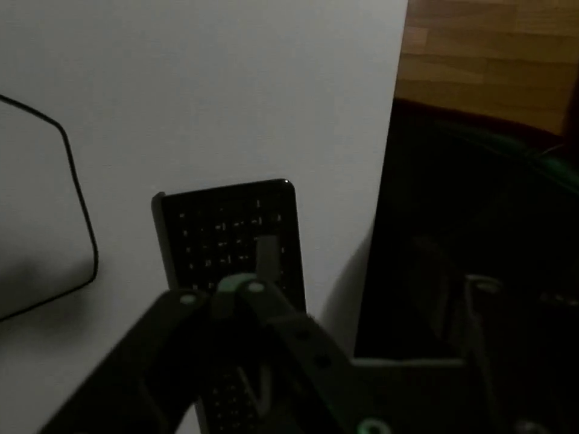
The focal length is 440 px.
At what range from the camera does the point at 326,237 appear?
1.645 ft

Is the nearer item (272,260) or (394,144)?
(272,260)

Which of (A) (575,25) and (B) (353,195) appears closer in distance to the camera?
(B) (353,195)

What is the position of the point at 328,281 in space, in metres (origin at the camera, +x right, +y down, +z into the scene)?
(0.045, 0.076, 0.522)

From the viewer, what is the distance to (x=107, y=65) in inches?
16.09

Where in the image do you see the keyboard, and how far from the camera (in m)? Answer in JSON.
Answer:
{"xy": [224, 225], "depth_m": 0.460}

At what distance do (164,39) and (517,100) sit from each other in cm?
117.4

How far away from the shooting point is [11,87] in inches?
15.87

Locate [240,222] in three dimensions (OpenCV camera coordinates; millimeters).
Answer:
(-51, 6, 463)

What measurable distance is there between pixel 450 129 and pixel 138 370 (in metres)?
0.404

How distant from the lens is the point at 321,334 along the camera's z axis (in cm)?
9.7

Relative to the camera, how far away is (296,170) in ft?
1.539

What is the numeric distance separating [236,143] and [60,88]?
17.6 cm

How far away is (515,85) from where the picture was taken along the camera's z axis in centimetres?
127.2

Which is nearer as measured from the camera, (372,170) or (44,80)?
(44,80)

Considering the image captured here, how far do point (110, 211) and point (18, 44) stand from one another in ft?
0.580

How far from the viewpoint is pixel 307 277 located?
517 mm

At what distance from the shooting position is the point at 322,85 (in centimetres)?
44.2
